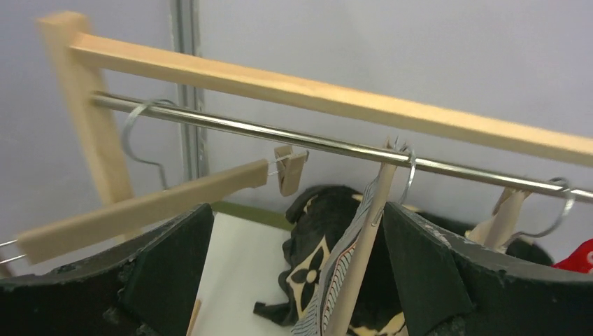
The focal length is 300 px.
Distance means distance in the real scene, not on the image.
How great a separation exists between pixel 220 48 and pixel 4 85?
365mm

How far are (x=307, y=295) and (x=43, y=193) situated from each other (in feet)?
1.450

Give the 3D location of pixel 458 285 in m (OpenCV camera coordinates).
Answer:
(0.038, 0.029, 0.073)

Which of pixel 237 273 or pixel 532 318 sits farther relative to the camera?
pixel 237 273

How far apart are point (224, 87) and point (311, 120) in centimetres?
49.5

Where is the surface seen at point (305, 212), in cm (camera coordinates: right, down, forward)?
(1.0, 10.8, 75.0)

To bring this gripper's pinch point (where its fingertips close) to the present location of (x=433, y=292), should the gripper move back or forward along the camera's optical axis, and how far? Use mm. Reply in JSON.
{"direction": "back", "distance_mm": 60}

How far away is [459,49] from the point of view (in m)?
0.532

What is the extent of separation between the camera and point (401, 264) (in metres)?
0.120

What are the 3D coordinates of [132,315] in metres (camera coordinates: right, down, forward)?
(-0.045, 0.039, 0.080)

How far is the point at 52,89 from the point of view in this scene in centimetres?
32.5

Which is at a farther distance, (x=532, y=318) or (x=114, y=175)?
(x=114, y=175)

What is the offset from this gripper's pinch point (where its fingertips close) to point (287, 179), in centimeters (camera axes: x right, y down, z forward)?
(-1.3, -0.7, 17.0)

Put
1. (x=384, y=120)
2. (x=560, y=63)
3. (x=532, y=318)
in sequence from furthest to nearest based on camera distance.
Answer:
(x=560, y=63) → (x=384, y=120) → (x=532, y=318)

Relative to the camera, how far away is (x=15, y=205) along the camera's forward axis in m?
0.317

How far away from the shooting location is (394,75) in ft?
1.886

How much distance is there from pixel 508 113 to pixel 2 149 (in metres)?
0.758

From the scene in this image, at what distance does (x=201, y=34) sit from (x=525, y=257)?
81.8cm

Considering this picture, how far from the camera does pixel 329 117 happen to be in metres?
0.656

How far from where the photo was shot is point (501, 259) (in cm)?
7.7

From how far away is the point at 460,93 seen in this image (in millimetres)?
574

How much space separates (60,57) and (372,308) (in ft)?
1.914

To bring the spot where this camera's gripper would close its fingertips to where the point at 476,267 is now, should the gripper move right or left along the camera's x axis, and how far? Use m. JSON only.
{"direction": "right", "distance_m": 0.044}

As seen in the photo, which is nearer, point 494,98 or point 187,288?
point 187,288

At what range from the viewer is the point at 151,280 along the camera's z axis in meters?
0.090

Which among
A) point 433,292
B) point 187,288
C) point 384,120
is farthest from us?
point 384,120

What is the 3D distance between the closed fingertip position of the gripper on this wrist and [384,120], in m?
0.080
